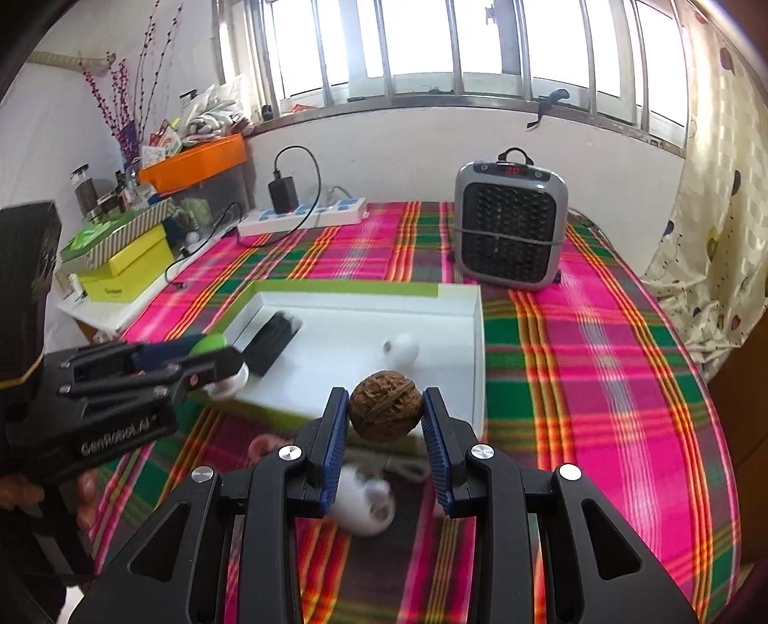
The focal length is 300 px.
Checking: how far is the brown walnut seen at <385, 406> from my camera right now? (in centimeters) About 10.7 cm.
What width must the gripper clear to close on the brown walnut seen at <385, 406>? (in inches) About 1.1 in.
